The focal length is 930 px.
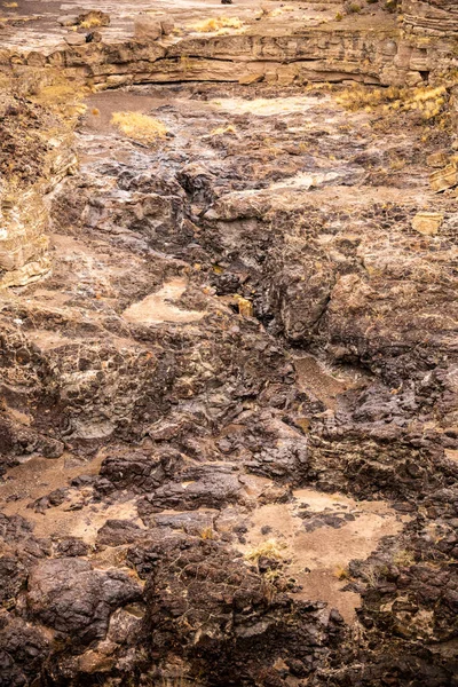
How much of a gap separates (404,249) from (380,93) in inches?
457

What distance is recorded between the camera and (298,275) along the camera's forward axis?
26859mm

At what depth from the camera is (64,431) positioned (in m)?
23.2

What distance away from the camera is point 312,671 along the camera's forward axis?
58.9 ft

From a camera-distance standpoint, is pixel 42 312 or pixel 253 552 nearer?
pixel 253 552

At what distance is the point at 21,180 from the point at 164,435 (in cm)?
910

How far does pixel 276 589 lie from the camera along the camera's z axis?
18609 millimetres

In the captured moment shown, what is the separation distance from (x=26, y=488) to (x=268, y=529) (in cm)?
602

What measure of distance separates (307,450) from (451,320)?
5.38 metres

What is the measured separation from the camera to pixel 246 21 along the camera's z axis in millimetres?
39750

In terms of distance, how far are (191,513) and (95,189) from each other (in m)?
12.9

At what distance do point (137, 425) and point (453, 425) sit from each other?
25.8ft

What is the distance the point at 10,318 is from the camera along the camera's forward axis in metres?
23.8

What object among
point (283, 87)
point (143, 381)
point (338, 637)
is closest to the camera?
point (338, 637)

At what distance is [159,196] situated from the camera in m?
29.3

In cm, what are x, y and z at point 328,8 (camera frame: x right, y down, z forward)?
(448, -1514, 4194)

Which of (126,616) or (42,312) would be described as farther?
(42,312)

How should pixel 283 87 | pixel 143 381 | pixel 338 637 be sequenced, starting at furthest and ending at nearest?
pixel 283 87
pixel 143 381
pixel 338 637

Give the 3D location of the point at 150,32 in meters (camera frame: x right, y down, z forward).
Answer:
(-3.18, -12.62, 37.66)

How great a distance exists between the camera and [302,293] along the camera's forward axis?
2667 centimetres

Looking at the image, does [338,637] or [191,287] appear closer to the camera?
[338,637]

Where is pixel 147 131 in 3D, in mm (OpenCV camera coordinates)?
(-2951, -7657, 33438)

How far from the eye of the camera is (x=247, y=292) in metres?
28.2
